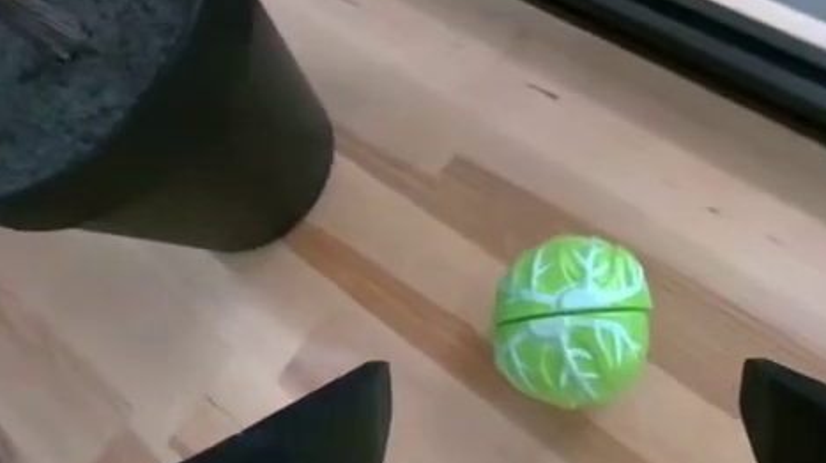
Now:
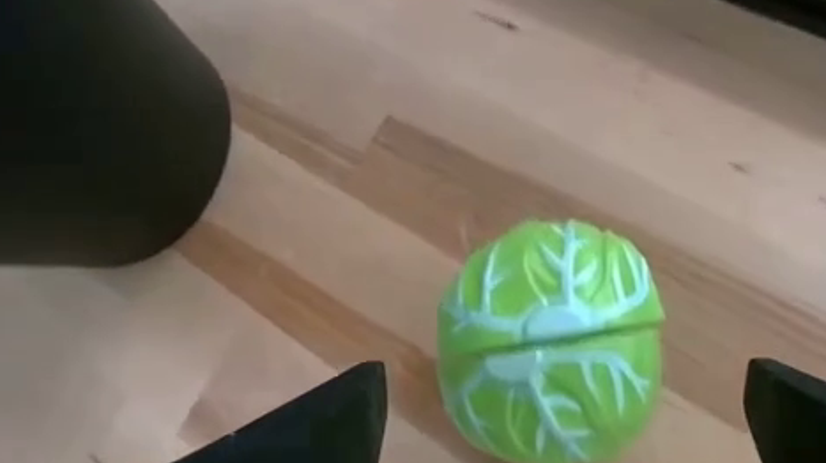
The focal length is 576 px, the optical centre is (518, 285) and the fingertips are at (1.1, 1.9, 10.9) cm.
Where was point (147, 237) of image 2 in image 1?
[261, 230]
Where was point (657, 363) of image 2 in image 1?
[645, 336]
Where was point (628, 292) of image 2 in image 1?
[628, 284]
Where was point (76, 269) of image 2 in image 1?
[202, 251]
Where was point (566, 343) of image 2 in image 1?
[585, 313]
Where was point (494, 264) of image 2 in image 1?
[540, 259]
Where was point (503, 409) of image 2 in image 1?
[539, 356]
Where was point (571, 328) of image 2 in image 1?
[589, 304]
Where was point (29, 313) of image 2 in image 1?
[159, 282]
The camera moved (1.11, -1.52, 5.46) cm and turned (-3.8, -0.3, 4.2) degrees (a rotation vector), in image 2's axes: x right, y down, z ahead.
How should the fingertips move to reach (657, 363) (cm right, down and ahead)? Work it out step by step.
Same point in image 1: (645, 336)
Lens distortion: small
With the camera's turn undone = (645, 336) rotated by (3.8, 0.3, -4.2) degrees = (650, 288)
Shift in y = 288 − 363 = -75 px
Pixels from centre = 288 − 285 = 3 px
Depth = (focal length × move down − pixels from centre × move ahead) ÷ shift = (576 × (-1.52) − 3 × 5.46) ÷ (-75) = (-875.52 − 16.38) ÷ (-75) = -891.9 ÷ (-75) = 11.9 cm
Right of the camera = (x − centre x) × depth ÷ focal length = (657 − 518) × 11.9 ÷ 576 = 2.9 cm
Down from the camera = (y − centre y) × depth ÷ focal length = (363 − 285) × 11.9 ÷ 576 = 1.6 cm
Offset = (right, down, depth) − fingertips = (2.9, 1.6, 11.9) − (1.1, 1.9, 10.9) = (1.8, -0.3, 1.0) cm
Between the fingers? maybe
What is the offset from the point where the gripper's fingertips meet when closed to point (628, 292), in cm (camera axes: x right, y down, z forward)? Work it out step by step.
Same point in image 1: (628, 284)
Lens distortion: small
With the camera's turn undone = (628, 284) rotated by (3.8, 0.3, -4.2) degrees = (630, 238)
Shift in y = 238 − 292 = -54 px
Pixels from centre = 238 − 285 = -47 px
Depth = (focal length × move down − pixels from centre × move ahead) ÷ shift = (576 × (-1.52) − (-47) × 5.46) ÷ (-54) = (-875.52 − (-256.62)) ÷ (-54) = -618.9 ÷ (-54) = 11.5 cm
Right of the camera = (x − centre x) × depth ÷ focal length = (628 − 518) × 11.5 ÷ 576 = 2.2 cm
Down from the camera = (y − centre y) × depth ÷ focal length = (292 − 285) × 11.5 ÷ 576 = 0.1 cm
Offset = (right, down, depth) − fingertips = (2.2, 0.1, 11.5) − (1.1, 1.9, 10.9) = (1.1, -1.8, 0.6) cm
Between the fingers? maybe
